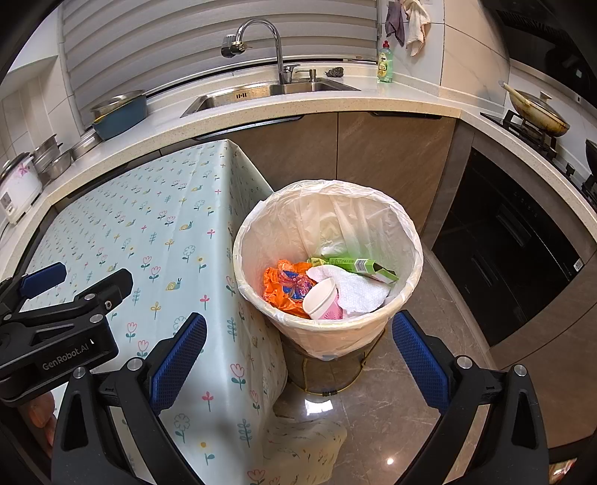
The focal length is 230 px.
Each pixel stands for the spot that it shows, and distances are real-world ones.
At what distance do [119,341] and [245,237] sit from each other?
0.717ft

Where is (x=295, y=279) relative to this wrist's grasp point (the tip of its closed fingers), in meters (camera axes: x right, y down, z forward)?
(-0.009, 0.013, 0.272)

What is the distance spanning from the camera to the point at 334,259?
43.8 centimetres

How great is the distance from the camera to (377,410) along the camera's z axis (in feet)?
2.26

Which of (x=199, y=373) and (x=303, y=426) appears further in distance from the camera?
(x=303, y=426)

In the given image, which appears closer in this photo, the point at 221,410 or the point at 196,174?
the point at 221,410

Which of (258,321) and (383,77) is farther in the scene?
(383,77)

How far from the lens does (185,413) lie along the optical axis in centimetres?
14.3

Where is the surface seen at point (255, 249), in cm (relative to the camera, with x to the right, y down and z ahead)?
(-6.8, -0.2, 34.5)

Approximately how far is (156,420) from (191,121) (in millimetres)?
623

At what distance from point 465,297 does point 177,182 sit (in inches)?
45.55

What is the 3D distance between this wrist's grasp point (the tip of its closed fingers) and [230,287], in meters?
0.13

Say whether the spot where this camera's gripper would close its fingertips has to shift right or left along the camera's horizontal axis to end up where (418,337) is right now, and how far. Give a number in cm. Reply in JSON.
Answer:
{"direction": "right", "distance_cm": 4.9}

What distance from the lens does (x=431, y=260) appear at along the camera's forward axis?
107.8 centimetres

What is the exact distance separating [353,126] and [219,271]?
1.926 feet

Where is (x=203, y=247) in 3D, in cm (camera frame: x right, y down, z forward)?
(-11.8, -0.5, 26.6)

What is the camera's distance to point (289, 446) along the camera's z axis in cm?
19.5

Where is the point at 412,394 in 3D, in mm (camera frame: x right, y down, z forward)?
(444, 568, 710)

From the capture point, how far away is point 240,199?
43.5 centimetres

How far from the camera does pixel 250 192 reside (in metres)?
0.56

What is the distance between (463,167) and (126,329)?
1061 mm

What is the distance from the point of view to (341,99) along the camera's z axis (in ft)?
1.71

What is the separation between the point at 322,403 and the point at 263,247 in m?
0.70

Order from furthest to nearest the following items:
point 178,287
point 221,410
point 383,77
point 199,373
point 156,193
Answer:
point 383,77 > point 156,193 > point 178,287 > point 199,373 > point 221,410

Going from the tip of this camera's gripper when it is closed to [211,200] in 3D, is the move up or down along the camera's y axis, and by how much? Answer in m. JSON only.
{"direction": "up", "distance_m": 0.113}

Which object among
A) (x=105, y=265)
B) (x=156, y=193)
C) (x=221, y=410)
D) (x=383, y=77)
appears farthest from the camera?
(x=383, y=77)

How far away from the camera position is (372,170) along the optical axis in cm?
74.5
